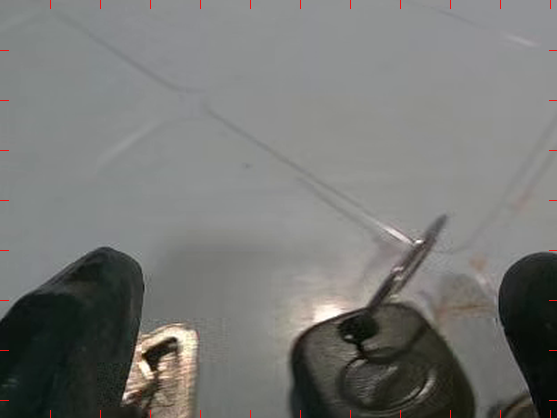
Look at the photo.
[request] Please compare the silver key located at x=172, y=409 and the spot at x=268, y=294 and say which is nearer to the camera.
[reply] The silver key located at x=172, y=409.
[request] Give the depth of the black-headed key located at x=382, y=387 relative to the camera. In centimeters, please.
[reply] 10.0 cm.
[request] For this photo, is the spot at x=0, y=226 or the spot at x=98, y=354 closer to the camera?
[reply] The spot at x=98, y=354.
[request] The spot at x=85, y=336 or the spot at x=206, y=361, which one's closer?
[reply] The spot at x=85, y=336.
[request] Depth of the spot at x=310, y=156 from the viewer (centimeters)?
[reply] 16.6 cm.
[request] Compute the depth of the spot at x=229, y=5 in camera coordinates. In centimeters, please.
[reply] 24.3 cm.
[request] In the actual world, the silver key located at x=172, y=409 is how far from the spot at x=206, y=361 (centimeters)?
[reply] 1.2 cm.
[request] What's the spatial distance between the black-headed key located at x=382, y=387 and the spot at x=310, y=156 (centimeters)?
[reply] 8.2 cm.
